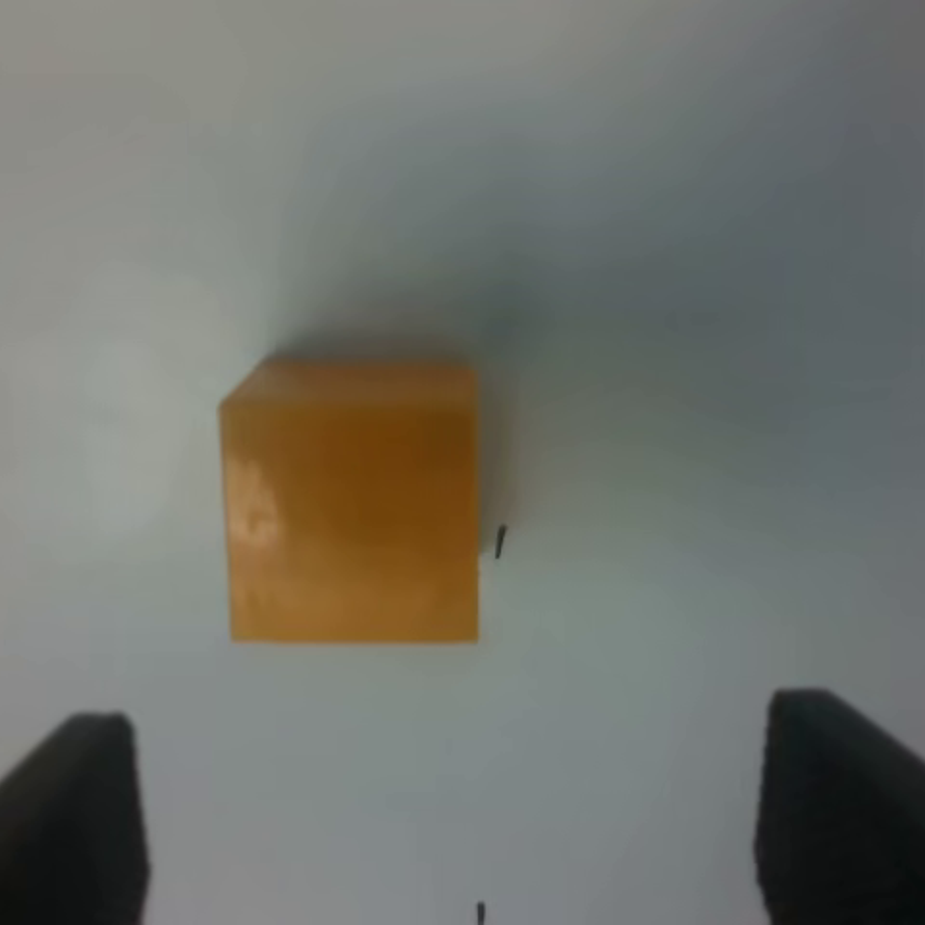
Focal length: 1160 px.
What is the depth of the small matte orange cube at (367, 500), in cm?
17.4
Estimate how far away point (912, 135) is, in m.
0.194
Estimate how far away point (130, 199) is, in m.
0.208
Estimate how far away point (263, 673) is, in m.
0.227
